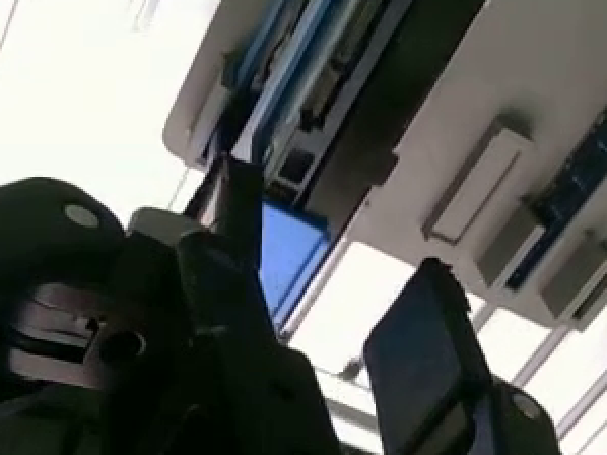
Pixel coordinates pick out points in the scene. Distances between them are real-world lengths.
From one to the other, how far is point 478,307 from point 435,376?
0.257 meters

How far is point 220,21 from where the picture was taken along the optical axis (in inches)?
12.44

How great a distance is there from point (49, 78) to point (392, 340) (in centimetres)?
22.5

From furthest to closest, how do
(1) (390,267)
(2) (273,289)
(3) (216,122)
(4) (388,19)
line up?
(1) (390,267)
(3) (216,122)
(2) (273,289)
(4) (388,19)

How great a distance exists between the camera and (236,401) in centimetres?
8.6

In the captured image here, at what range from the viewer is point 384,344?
15.5 centimetres

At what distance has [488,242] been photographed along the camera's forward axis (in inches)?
13.99

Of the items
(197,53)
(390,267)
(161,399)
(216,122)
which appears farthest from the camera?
(390,267)

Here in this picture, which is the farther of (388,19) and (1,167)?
(1,167)

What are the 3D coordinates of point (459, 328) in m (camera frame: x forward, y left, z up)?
(0.140, -0.027, -0.018)

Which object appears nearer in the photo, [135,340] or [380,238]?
[135,340]

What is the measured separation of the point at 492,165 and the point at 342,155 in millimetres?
169

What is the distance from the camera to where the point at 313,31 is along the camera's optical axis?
7.70 inches

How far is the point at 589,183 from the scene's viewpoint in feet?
1.066

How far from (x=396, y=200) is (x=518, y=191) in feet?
0.170

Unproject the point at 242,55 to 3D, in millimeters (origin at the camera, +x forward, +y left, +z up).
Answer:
(317, 24, 66)

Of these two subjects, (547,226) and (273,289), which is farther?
(547,226)

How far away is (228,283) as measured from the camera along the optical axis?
113 millimetres

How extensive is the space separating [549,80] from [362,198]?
175mm

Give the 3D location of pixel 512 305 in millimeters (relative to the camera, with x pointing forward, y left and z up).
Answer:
(376, -97, -37)

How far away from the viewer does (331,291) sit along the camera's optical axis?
1.237ft

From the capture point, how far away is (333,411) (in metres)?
0.407

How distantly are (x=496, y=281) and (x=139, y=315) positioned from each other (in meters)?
0.255
